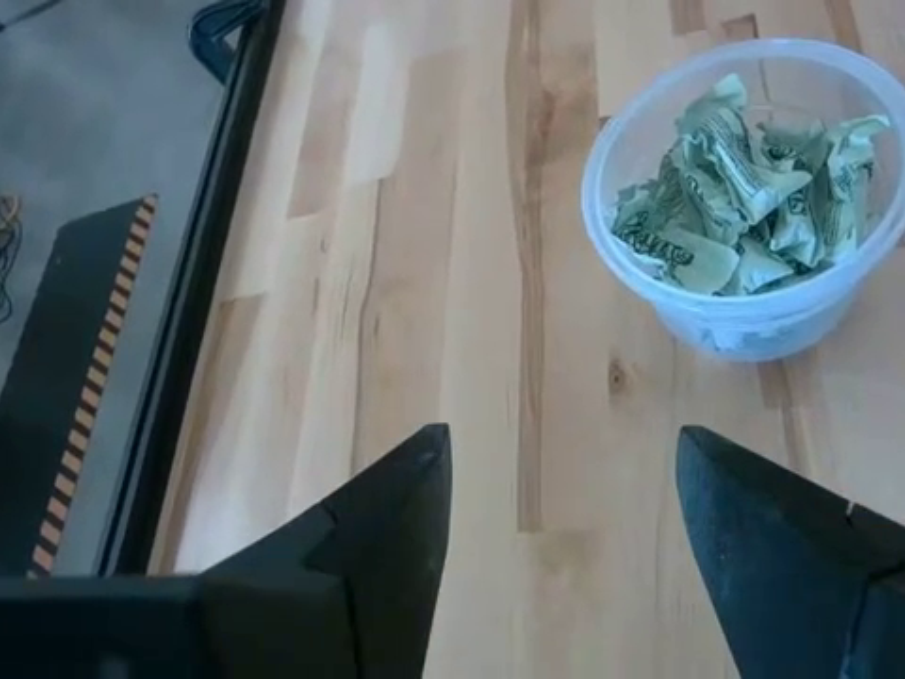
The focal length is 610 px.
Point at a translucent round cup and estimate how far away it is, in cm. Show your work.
Pixel: (809, 76)
Endpoints: (644, 299), (882, 68)
Size in pixels = sqrt((882 - 644)**2 + (299 - 68)**2) = 332 px
Real size ~ 10.5 cm
Distance from the camera = focal length * real size / size in pixels = 610 * 10.5 / 332 = 19.3 cm
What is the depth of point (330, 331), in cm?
35.9
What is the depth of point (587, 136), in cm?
33.8
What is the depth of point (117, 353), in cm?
186.1
